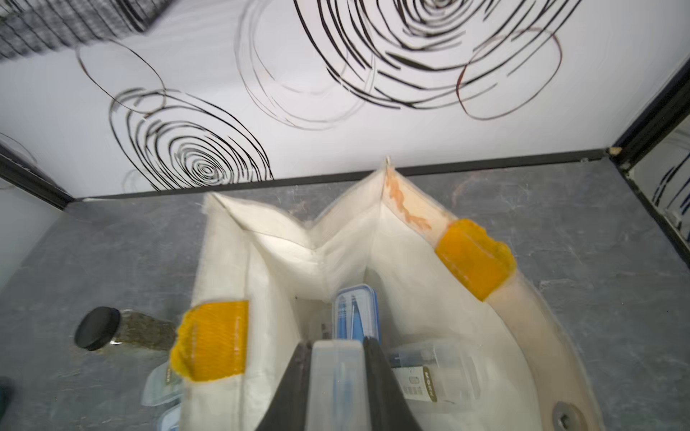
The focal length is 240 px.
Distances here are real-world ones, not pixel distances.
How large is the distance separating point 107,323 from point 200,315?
0.753 feet

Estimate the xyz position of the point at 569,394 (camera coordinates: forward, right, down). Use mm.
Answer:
(109, 105, 76)

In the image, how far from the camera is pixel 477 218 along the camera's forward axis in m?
0.362

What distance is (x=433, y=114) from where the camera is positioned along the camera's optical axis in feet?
1.250

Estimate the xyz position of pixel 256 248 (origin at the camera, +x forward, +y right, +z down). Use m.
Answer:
(0.172, -0.058, 0.023)

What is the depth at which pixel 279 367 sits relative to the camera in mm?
156

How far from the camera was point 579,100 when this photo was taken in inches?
13.55

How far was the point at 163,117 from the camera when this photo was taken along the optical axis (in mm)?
437

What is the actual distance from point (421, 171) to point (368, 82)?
180mm

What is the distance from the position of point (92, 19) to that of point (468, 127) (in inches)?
17.26

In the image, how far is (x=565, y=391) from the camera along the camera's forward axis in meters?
0.111

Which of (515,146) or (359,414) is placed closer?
(359,414)

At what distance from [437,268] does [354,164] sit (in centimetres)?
32.6

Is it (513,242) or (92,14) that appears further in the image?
(513,242)

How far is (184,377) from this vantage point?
0.420 ft

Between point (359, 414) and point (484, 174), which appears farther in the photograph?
point (484, 174)

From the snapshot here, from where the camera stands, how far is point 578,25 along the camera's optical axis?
0.281 m
